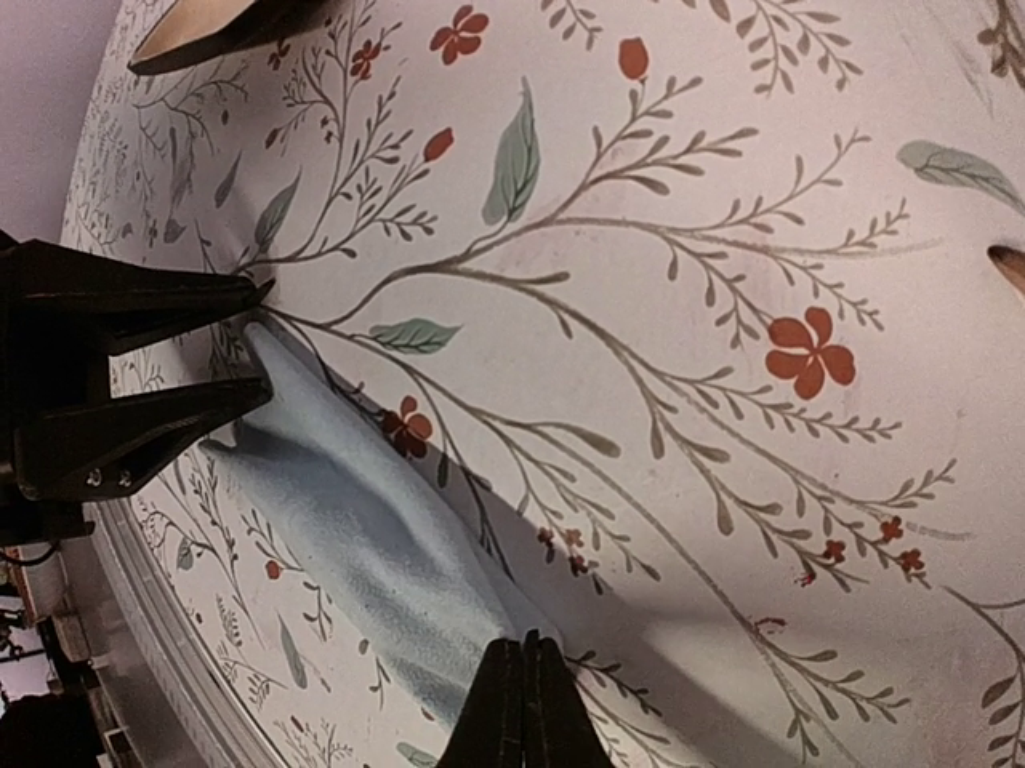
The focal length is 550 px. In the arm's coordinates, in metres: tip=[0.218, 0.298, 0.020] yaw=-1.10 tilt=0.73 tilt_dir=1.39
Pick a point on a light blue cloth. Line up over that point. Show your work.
Light blue cloth: pixel (364, 524)
Spot straight below the gripper: (560, 632)
Gap right in the picture ≈ -0.056 m
Gap up in the picture ≈ 0.015 m
Picture right, in the arm's axes = (cos(yaw), sin(yaw)) = (cos(-1.10), sin(-1.10)) = (0.454, -0.891)
Picture up, in the arm's axes = (-sin(yaw), cos(yaw)) = (0.891, 0.454)
Move = gap right × picture right + gap up × picture up = -0.056 × (0.454, -0.891) + 0.015 × (0.891, 0.454) = (-0.012, 0.057) m
New position = tip + move = (0.218, 0.298) + (-0.012, 0.057) = (0.206, 0.355) m
Length of the move = √((-0.012)² + 0.057²) = 0.058 m
Already lined up (within 0.02 m)? 0.058 ≥ 0.02, so no
